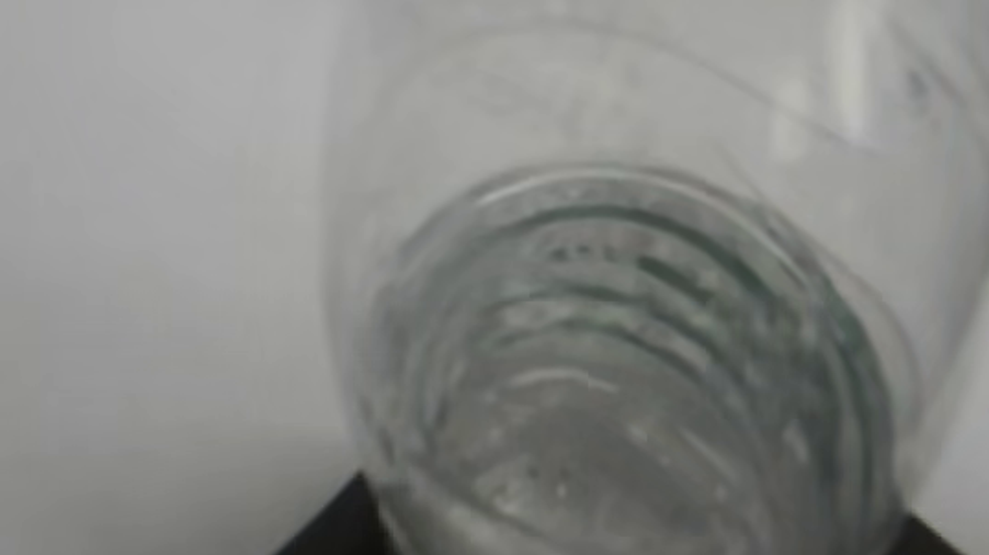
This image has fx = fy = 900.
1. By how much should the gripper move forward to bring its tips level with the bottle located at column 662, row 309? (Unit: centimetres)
Something like 8.1 centimetres.
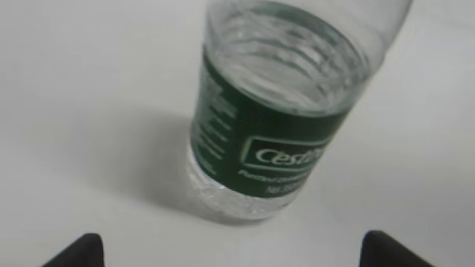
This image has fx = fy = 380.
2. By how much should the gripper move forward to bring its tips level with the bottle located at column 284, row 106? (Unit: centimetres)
Something like 1.3 centimetres.
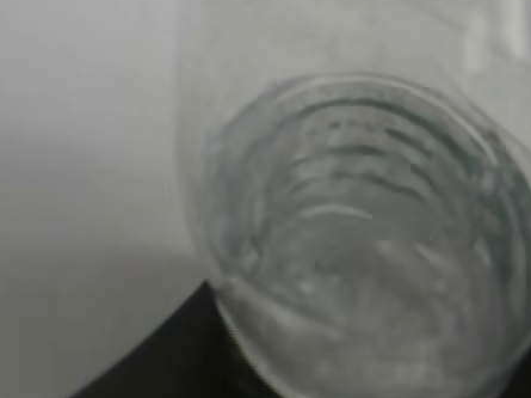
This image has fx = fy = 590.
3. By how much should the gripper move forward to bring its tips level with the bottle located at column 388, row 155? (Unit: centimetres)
Something like 8.7 centimetres.
